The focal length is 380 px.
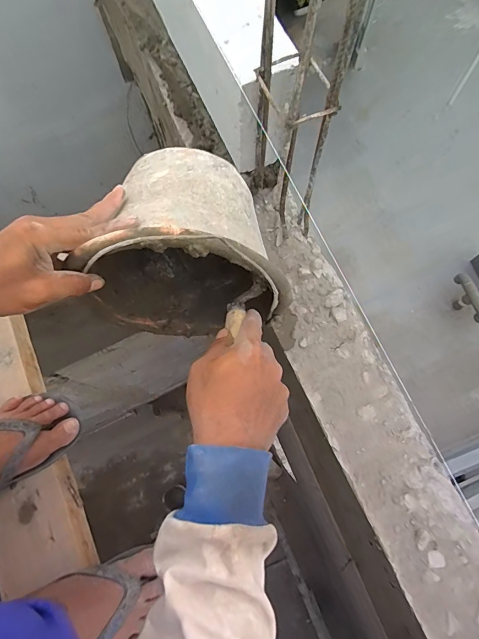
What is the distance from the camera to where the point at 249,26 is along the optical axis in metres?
0.55

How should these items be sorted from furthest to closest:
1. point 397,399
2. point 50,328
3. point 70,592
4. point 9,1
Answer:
point 9,1 → point 50,328 → point 397,399 → point 70,592

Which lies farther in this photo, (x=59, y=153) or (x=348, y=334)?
(x=59, y=153)

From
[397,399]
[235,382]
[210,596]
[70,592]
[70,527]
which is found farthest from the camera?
[397,399]

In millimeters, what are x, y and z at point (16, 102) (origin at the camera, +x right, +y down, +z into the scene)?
(-885, -861, 1517)

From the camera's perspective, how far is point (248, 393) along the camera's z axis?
0.31 metres

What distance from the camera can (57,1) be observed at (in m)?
1.28

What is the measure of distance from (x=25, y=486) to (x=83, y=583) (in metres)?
0.15

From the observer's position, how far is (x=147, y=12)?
817 mm

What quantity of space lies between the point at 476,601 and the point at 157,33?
1170 mm

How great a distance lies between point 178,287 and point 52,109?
150.0 centimetres

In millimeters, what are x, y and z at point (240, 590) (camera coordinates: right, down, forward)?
(1, 177, 250)

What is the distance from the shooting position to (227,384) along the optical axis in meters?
0.31

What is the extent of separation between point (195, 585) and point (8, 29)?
5.688ft

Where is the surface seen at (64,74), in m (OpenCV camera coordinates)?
(-0.687, -0.961, 1.499)

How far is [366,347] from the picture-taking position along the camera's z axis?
66.6 centimetres

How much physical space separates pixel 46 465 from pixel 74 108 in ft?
5.26

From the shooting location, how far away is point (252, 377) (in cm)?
32.2

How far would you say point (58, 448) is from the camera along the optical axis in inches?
20.59

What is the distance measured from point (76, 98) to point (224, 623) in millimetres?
1872

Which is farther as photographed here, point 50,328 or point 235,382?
point 50,328

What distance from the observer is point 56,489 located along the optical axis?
533 mm

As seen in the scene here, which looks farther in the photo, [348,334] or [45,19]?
[45,19]
